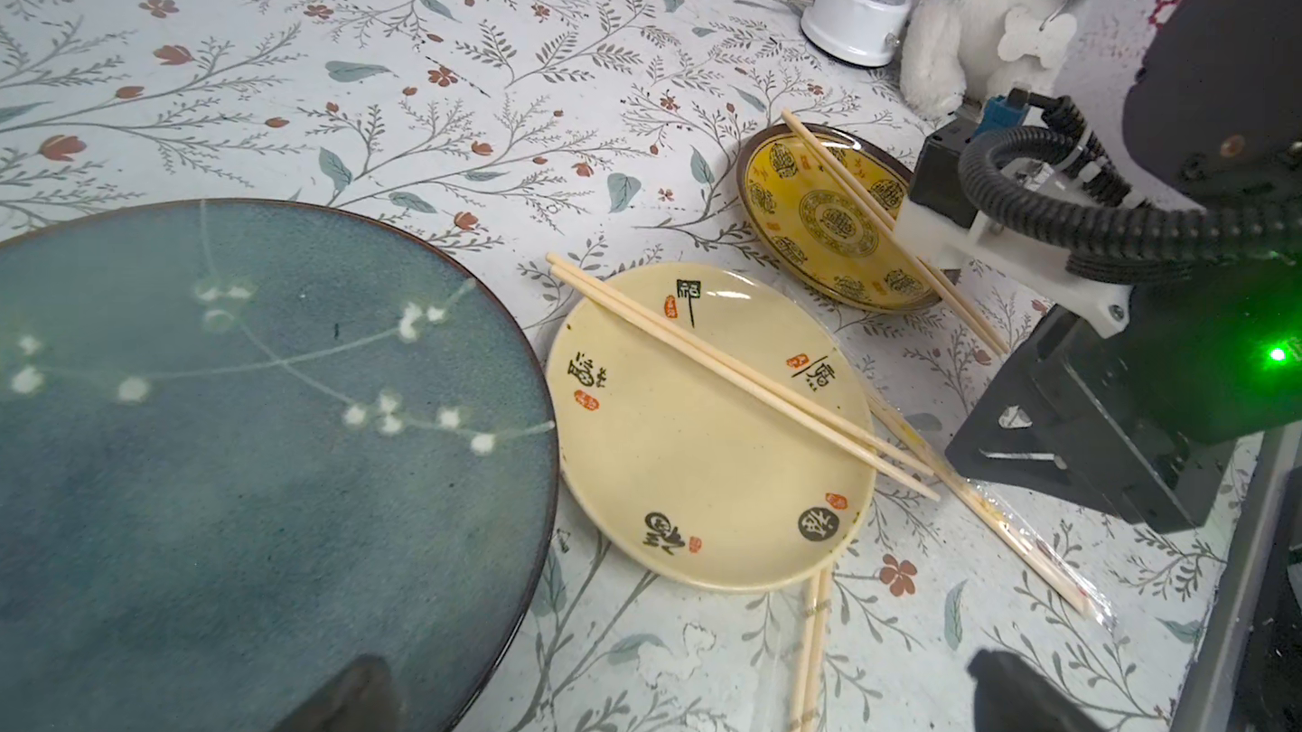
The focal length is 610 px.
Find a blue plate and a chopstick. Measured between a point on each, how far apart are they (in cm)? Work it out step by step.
Blue plate: at (216, 442), depth ≈ 20.3 cm
Chopstick: at (825, 423), depth ≈ 27.5 cm
Offset across the image ≈ 21.8 cm
Depth offset = 27.5 - 20.3 = 7.2 cm
Total distance = sqrt(offset across the image^2 + depth offset^2) = sqrt(21.8^2 + 7.2^2) = 23.0 cm
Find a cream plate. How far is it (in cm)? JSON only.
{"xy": [728, 498], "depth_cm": 25.0}
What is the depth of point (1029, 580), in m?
0.274
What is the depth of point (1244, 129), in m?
0.138
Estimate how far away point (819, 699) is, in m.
0.220
